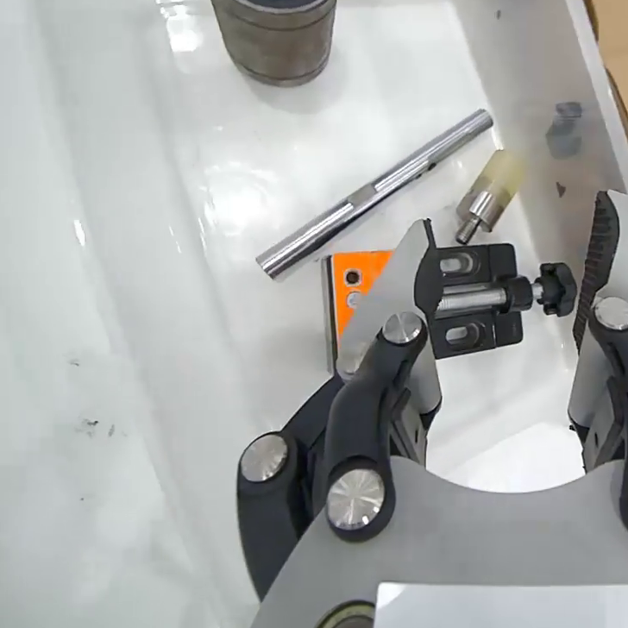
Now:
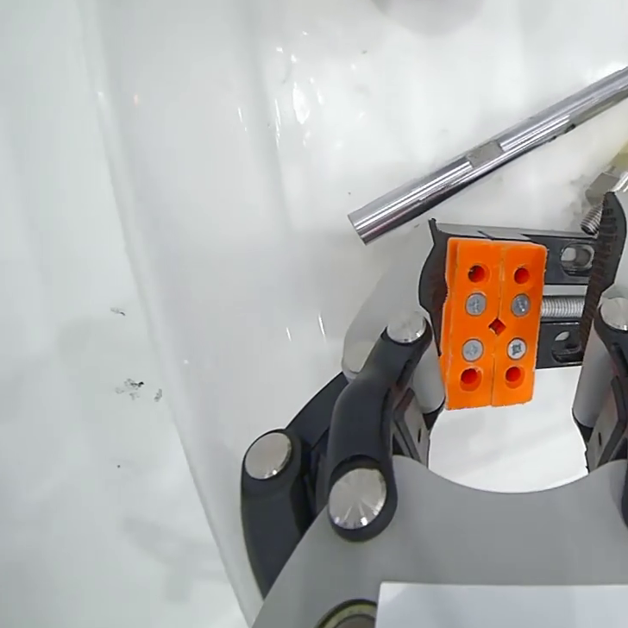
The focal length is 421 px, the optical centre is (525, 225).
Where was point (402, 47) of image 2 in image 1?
[285, 126]
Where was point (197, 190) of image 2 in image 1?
[130, 256]
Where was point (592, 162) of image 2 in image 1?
[457, 189]
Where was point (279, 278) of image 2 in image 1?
[203, 317]
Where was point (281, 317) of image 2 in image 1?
[208, 350]
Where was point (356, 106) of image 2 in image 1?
[253, 175]
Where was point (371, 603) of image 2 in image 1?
on the gripper
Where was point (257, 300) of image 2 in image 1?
[186, 338]
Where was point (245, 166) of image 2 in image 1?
[167, 233]
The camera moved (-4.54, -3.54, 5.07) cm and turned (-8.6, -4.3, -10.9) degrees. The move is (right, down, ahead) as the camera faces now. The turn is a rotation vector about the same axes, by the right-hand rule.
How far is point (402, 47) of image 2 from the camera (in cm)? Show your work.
Match in image 1: (285, 126)
Lens distortion: small
Corrected for the turn = (285, 126) rotated by (8.6, 4.3, 10.9) degrees = (342, 19)
Shift in x = 342 - 402 = -60 px
Pixels from centre = 342 - 525 = -183 px
Depth = (focal length × move right - pixels from centre × move ahead) / shift = (421 × (-4.54) - (-183) × 5.07) / (-60) = (-1911.34 - (-927.81)) / (-60) = -983.53 / (-60) = 16.4 cm
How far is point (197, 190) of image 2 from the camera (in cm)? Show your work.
Match in image 1: (130, 256)
Lens distortion: small
Corrected for the turn = (130, 256) rotated by (8.6, 4.3, 10.9) degrees = (188, 124)
Shift in y = 124 - 190 = -66 px
Pixels from centre = 124 - 225 = -101 px
Depth = (focal length × move down - pixels from centre × move ahead) / shift = (421 × (-3.54) - (-101) × 5.07) / (-66) = (-1490.34 - (-512.07)) / (-66) = -978.27 / (-66) = 14.8 cm
